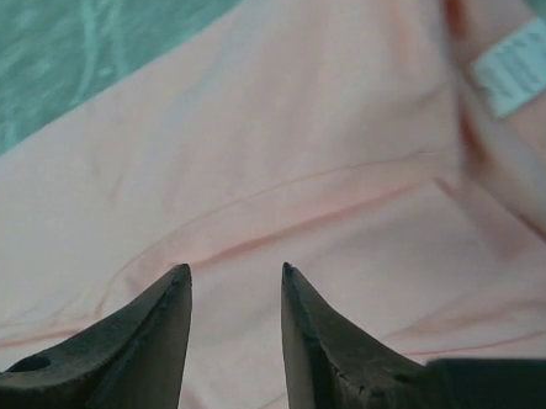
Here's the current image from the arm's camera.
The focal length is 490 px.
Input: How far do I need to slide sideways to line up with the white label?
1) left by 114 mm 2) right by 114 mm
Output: 2) right by 114 mm
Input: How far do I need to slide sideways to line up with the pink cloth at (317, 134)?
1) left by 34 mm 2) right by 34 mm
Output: 2) right by 34 mm
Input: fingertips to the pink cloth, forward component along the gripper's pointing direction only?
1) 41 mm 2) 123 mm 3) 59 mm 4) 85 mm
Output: 4) 85 mm
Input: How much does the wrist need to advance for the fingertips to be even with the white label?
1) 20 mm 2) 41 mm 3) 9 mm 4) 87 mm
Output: 4) 87 mm
